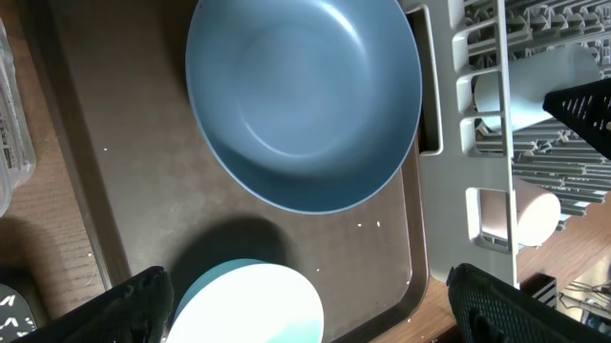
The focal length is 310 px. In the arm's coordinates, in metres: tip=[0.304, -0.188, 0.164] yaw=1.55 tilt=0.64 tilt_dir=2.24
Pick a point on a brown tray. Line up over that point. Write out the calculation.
Brown tray: at (173, 217)
Going straight down, the gripper lands at: (198, 201)
Error right in the picture: about -0.019 m
Error up in the picture: about -0.010 m
Picture right, in the arm's axes = (cos(yaw), sin(yaw)) = (cos(1.55), sin(1.55)) = (0.021, 1.000)
Picture up, in the arm's axes = (-sin(yaw), cos(yaw)) = (-1.000, 0.021)
Move = error right * picture right + error up * picture up = -0.019 * (0.021, 1.000) + (-0.010) * (-1.000, 0.021) = (0.010, -0.019) m
Target = tip + move = (0.304, -0.188) + (0.010, -0.019) = (0.314, -0.207) m
Distance to move = sqrt(0.010^2 + (-0.019)^2) = 0.021 m
Lined up to begin with (within 0.02 m)? 0.021 >= 0.02, so no
